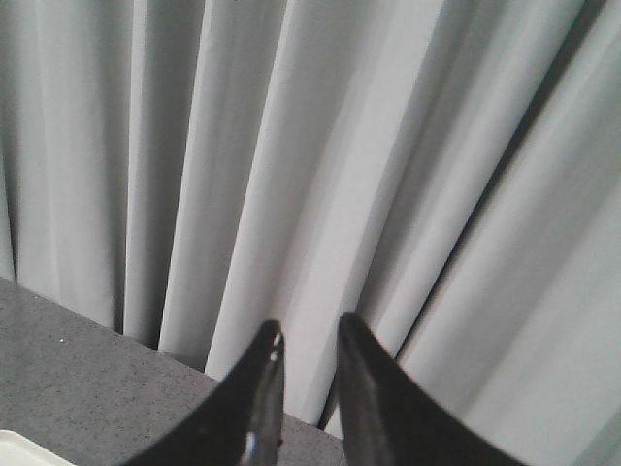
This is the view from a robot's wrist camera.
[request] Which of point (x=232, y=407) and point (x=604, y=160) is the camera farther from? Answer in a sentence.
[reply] Of point (x=232, y=407) and point (x=604, y=160), the more distant from the viewpoint is point (x=604, y=160).
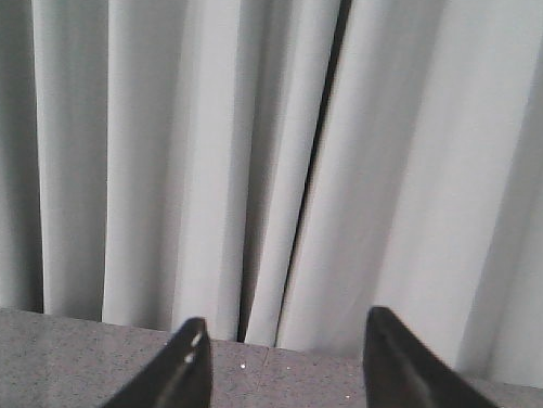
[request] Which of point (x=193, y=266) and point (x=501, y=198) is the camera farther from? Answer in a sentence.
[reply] Of point (x=193, y=266) and point (x=501, y=198), the more distant from the viewpoint is point (x=193, y=266).
